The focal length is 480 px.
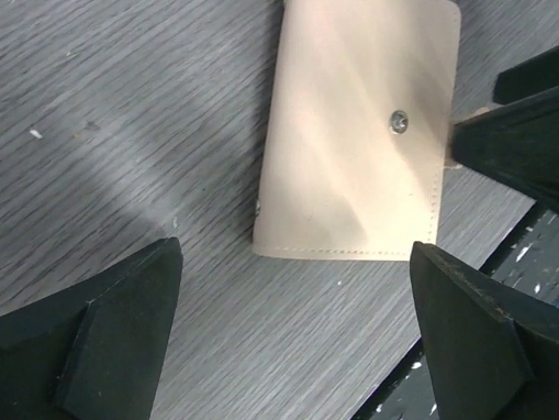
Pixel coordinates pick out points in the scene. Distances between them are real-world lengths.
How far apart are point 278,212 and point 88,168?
62mm

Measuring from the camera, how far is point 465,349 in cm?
10.2

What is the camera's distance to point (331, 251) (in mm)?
175

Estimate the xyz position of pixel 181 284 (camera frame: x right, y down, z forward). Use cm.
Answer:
(-3.4, 2.6, 16.7)

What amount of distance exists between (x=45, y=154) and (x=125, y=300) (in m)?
0.060

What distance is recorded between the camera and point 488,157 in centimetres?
14.5

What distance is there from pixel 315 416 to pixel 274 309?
2.21 inches

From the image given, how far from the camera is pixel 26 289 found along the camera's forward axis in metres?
0.145

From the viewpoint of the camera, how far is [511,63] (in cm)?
22.7

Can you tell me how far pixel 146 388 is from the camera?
12.3cm

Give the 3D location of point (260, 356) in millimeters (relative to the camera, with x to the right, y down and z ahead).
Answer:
(-7, 57, 187)

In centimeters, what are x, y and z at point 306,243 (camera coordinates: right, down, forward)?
(1.0, 1.2, 17.1)

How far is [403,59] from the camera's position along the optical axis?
0.174m

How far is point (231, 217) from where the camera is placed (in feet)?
0.562

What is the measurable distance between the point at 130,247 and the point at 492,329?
113 millimetres

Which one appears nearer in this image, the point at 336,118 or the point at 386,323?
the point at 336,118

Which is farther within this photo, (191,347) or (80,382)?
(191,347)

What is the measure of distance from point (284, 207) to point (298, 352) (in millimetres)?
66

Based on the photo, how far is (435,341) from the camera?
4.91 inches

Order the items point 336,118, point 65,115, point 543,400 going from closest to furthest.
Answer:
point 543,400
point 65,115
point 336,118

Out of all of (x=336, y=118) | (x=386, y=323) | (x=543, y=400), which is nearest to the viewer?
(x=543, y=400)

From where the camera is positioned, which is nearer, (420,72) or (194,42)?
(194,42)

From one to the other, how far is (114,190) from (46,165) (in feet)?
0.067
